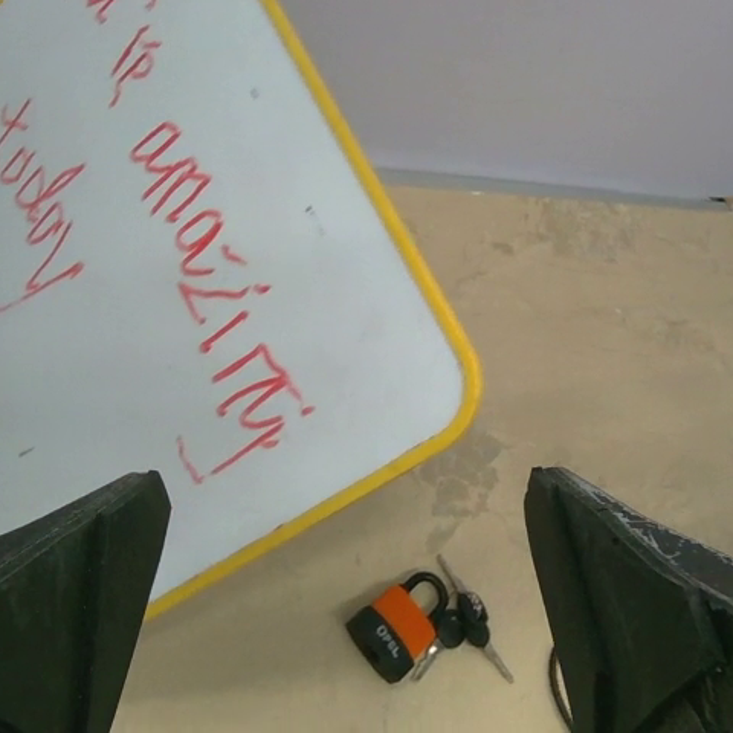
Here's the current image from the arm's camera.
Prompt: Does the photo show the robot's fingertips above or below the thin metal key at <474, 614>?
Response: Above

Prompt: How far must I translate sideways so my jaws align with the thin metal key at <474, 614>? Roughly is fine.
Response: Right by 7 centimeters

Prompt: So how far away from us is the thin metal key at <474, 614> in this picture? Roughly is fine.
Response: 44 centimeters

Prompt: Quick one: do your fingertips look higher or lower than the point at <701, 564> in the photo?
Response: Higher

